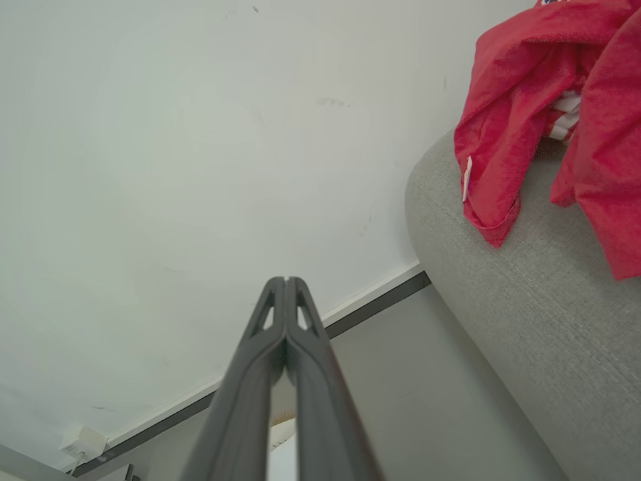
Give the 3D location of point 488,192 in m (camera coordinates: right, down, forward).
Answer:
(0.131, -0.037, 0.270)

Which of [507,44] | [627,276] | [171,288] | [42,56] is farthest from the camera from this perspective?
[171,288]

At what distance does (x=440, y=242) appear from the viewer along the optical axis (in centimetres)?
36.5

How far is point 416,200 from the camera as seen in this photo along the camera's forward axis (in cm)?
42.9

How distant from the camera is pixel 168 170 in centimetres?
54.0

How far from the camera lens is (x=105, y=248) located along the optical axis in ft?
1.92

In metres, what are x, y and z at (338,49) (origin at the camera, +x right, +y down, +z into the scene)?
(0.024, -0.280, 0.502)

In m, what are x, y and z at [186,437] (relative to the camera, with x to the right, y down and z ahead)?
(-0.353, 0.519, 0.784)

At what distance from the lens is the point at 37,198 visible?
1.719ft

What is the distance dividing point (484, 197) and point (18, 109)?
647mm

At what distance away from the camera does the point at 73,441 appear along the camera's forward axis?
30.40 inches

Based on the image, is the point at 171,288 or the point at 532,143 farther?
the point at 171,288

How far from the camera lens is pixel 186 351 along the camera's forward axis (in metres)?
0.73

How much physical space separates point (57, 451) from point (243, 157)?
1062mm

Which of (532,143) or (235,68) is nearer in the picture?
(532,143)

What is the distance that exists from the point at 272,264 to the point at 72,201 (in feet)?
1.24

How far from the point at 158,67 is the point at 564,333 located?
56.6cm

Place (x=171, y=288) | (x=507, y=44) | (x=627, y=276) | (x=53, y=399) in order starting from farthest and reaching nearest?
(x=53, y=399) > (x=171, y=288) > (x=507, y=44) > (x=627, y=276)

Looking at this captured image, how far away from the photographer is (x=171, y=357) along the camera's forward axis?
732 millimetres

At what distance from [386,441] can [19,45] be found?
82.8 cm

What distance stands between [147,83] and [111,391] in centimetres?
74.2

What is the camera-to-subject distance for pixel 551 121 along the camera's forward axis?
0.826 feet

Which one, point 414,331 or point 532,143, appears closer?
point 532,143
